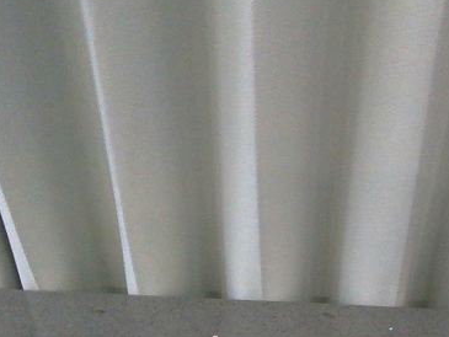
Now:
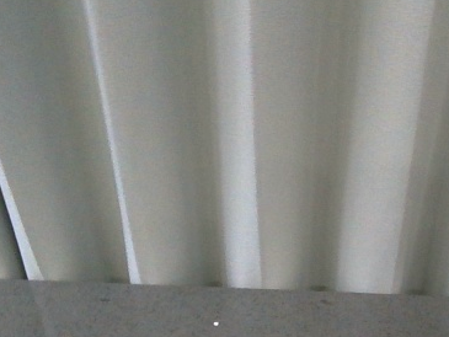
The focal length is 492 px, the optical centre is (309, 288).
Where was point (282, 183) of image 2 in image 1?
[284, 193]
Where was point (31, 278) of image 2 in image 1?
[26, 288]
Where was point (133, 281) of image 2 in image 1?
[131, 291]
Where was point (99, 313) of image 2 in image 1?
[95, 324]
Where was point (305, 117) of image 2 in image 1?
[308, 125]
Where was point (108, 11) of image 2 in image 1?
[106, 16]
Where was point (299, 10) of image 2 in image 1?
[303, 16]
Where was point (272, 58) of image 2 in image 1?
[275, 65]
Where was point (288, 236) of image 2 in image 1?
[290, 247]
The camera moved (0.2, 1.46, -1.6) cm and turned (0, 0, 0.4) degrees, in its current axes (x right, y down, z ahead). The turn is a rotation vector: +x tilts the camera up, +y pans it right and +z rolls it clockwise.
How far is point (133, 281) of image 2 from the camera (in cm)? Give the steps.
Same point in image 1: (131, 291)
Lens distortion: small
Without the rotation = (131, 291) rotated by (0, 0, -0.4) degrees = (131, 292)
Parallax in y = 292 - 281 = 11 px
Pixels from centre = 292 - 288 = 4 px
Depth = (focal length · move down - pixels from centre · move ahead) / parallax = (492 · 1.46 - 4 · (-1.6)) / 11 = (718.32 - (-6.4)) / 11 = 724.72 / 11 = 65.9 cm
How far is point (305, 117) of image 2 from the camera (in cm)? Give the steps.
Same point in image 1: (308, 125)
Lens distortion: small
Without the rotation = (308, 125) rotated by (0, 0, -0.4) degrees = (307, 125)
Parallax in y = 125 - 117 = 8 px, too small to triangulate
Depth ≈ 54.6 cm
